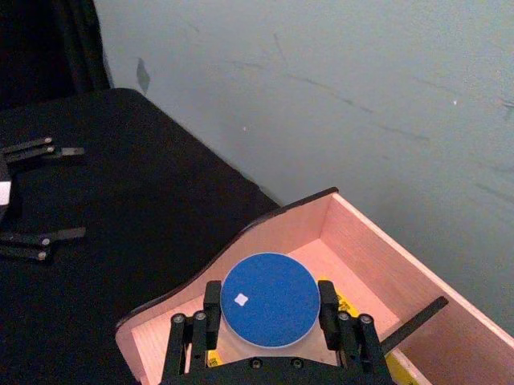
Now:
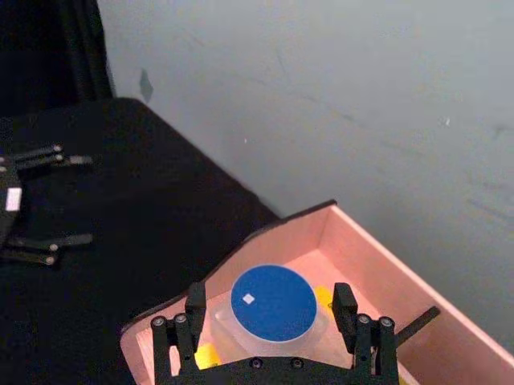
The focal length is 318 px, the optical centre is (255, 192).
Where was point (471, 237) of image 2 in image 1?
[480, 223]
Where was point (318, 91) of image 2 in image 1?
[318, 74]
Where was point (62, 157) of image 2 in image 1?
[53, 149]
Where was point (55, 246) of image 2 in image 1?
[48, 241]
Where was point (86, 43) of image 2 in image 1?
[81, 33]
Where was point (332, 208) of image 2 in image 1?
[333, 196]
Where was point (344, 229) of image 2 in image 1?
[347, 218]
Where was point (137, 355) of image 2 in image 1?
[133, 350]
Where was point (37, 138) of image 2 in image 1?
[33, 131]
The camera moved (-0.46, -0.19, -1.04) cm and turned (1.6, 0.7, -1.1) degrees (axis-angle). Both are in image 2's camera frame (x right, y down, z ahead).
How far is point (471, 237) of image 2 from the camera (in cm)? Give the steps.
Match in image 1: (480, 223)
Lens distortion: small
Corrected for the turn = (480, 223) rotated by (-1.6, -0.7, 1.1) degrees = (474, 236)
Parallax in x = 474 - 471 = 3 px, too small to triangulate
Depth by eye ~ 26.0 cm
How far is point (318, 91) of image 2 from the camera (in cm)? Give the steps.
Match in image 1: (318, 74)
Lens distortion: small
Corrected for the turn = (318, 74) rotated by (-1.6, -0.7, 1.1) degrees = (316, 85)
Parallax in y = 85 - 91 = -6 px, too small to triangulate
Depth by eye ~ 32.8 cm
